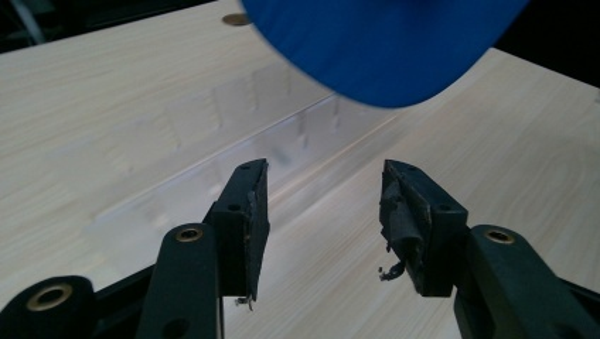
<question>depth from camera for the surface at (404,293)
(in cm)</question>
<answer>20.9 cm</answer>
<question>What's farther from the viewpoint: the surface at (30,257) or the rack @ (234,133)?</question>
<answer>the rack @ (234,133)</answer>
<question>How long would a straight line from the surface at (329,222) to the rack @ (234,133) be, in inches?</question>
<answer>4.6 in</answer>
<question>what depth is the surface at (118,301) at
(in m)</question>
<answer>0.062 m</answer>
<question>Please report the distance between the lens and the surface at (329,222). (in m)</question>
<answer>0.244 m</answer>
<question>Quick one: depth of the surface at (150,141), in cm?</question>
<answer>22.3 cm</answer>
